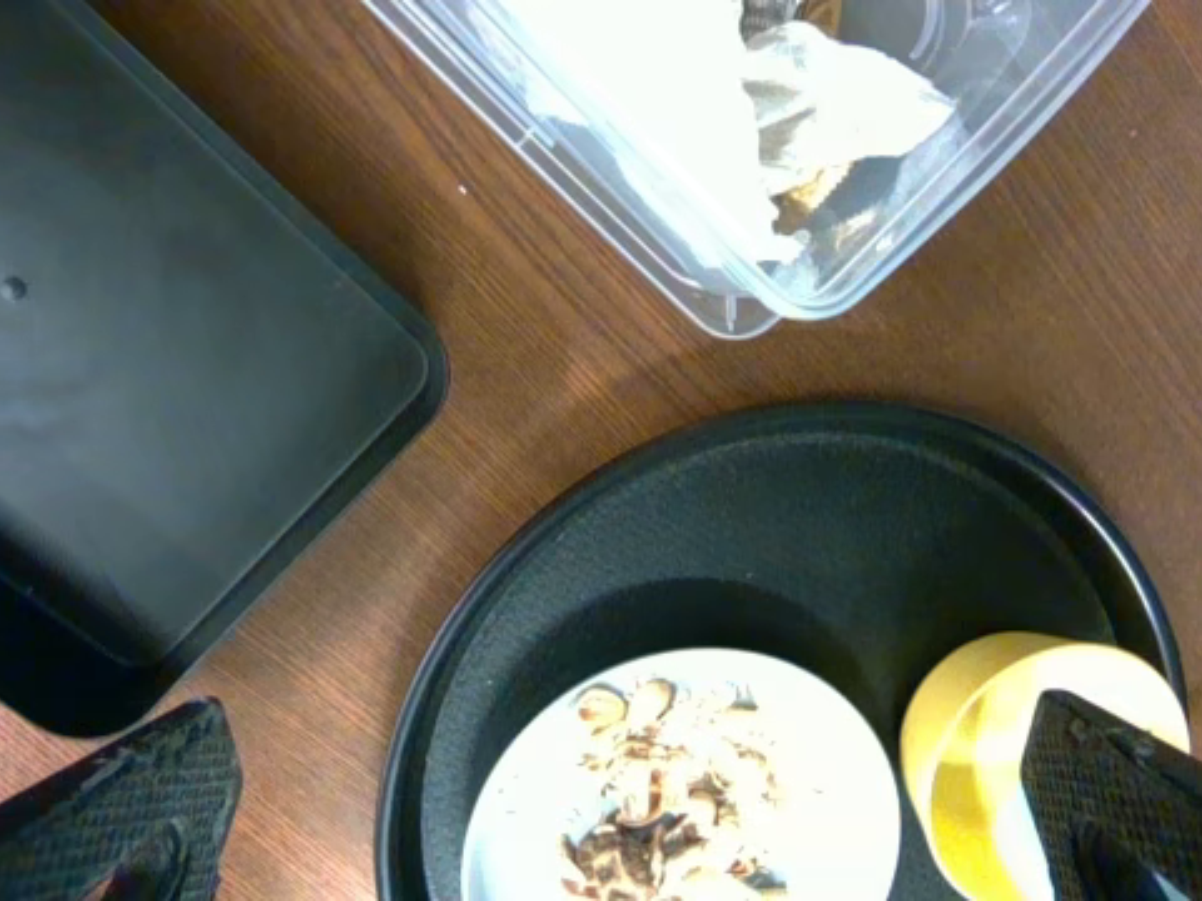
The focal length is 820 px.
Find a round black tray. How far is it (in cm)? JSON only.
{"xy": [840, 536], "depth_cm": 34.8}
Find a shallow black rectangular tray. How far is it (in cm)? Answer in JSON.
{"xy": [143, 376], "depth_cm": 29.2}
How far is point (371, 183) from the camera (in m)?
0.298
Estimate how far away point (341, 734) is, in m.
0.325
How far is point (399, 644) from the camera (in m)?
0.324
